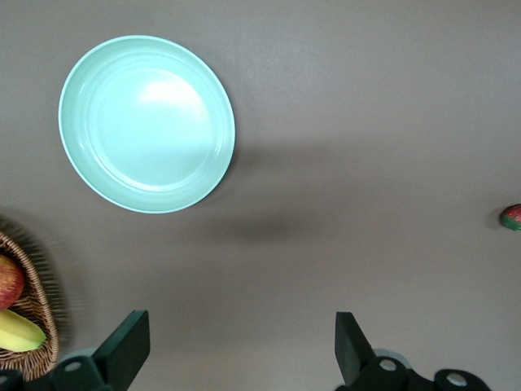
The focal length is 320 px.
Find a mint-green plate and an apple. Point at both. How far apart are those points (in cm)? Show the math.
Mint-green plate: at (147, 126), depth ≈ 37.1 cm
Apple: at (11, 274), depth ≈ 37.9 cm
Gap in the image plane ≈ 24.5 cm
Depth gap = 37.9 − 37.1 = 0.8 cm
Straight-line distance = √(gap in the image plane² + depth gap²) = √(24.5² + 0.8²) = 24.5 cm
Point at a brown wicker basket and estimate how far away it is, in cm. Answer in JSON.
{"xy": [35, 362], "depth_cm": 44.5}
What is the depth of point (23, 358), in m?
0.449
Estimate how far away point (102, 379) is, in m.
0.105
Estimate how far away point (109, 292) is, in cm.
43.6
